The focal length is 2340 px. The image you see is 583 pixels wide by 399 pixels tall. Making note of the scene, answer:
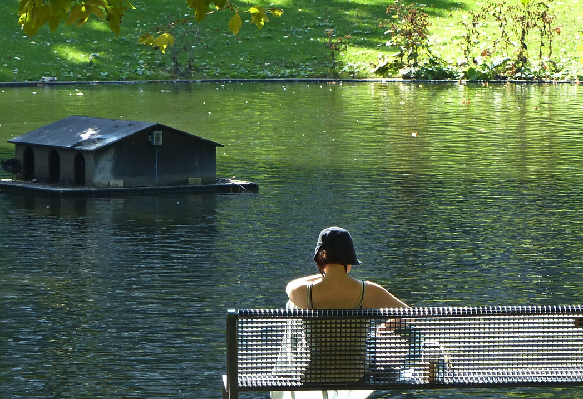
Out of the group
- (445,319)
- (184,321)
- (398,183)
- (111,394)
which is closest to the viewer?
(445,319)

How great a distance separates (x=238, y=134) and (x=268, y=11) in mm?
50538

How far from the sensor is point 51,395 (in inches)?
854

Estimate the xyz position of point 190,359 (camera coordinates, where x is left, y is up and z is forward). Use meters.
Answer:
(1.04, -1.65, 24.18)

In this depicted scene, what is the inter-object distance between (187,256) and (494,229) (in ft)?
22.7

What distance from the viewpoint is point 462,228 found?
40.5 metres

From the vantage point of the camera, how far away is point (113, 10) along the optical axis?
54.4 ft

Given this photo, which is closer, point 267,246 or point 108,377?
point 108,377

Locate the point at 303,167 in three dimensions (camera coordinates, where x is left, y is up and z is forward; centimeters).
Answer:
(-29, 78, 5733)

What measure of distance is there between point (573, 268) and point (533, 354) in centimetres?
1856

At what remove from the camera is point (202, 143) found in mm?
49986

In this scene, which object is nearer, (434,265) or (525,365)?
(525,365)

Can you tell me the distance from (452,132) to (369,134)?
3102mm

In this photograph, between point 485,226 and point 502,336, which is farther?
point 485,226

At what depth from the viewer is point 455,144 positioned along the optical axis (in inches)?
2667

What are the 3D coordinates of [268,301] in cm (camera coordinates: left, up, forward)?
(29, -128, 2930)

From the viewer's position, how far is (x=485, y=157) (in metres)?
61.1

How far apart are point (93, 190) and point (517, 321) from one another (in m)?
33.5

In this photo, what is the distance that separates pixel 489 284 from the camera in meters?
31.1

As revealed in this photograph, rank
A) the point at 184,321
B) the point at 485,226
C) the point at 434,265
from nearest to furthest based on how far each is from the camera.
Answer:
the point at 184,321, the point at 434,265, the point at 485,226

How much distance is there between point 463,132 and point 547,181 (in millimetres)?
22583

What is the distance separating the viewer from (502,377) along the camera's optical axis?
14.8m

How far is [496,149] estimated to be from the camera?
64.7 m
